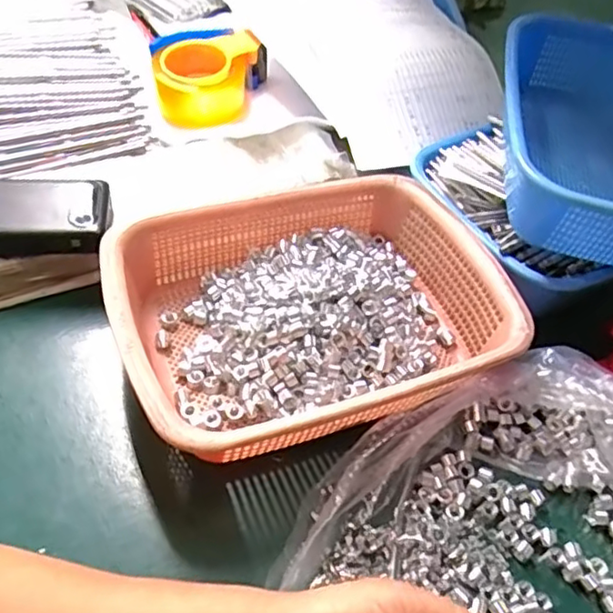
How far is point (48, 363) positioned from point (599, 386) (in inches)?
16.62

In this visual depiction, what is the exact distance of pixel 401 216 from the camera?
557 mm

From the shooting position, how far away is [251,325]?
46.9 cm

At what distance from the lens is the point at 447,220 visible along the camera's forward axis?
0.521 m

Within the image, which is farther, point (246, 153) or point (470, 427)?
point (246, 153)

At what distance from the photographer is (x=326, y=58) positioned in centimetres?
70.8

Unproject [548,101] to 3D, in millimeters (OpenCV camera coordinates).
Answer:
(249, -211, 621)

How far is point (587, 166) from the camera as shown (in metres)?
0.554

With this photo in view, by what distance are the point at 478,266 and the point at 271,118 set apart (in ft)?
1.157

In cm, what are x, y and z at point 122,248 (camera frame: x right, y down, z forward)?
(-13.6, -4.3, 44.7)

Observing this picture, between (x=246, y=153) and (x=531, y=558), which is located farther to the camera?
(x=246, y=153)

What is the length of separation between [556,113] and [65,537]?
577 mm

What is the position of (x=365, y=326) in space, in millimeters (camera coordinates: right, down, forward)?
(46, 15, 478)

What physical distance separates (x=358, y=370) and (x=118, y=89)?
15.50 inches

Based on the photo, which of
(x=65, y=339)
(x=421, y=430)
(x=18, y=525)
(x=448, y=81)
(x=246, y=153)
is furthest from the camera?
(x=448, y=81)

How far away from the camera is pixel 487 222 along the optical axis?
0.534 m

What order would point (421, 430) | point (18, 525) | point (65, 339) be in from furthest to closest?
point (65, 339) → point (421, 430) → point (18, 525)

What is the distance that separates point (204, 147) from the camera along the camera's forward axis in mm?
605

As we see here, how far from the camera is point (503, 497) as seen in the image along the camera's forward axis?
0.429 meters

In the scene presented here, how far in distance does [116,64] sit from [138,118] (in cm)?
8.1

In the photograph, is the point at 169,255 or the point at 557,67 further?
the point at 557,67

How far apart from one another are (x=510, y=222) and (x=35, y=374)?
403 mm

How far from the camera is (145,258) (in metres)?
0.487
